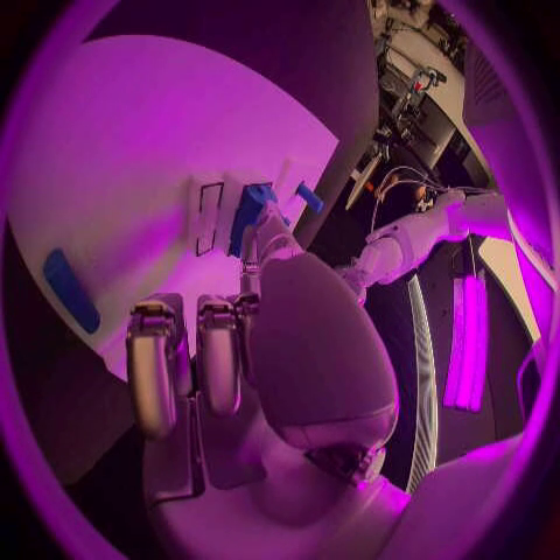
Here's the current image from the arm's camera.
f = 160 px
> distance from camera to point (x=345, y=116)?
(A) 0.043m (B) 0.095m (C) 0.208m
(C)
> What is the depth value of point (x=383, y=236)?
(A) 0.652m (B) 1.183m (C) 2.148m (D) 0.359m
(D)
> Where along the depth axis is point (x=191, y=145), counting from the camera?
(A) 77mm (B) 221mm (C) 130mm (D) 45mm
(A)
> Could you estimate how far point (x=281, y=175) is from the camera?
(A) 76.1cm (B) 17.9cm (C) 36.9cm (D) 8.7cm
(B)
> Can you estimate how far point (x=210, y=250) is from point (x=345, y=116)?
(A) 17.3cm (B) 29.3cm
(B)
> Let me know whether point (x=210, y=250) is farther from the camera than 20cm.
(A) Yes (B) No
(B)
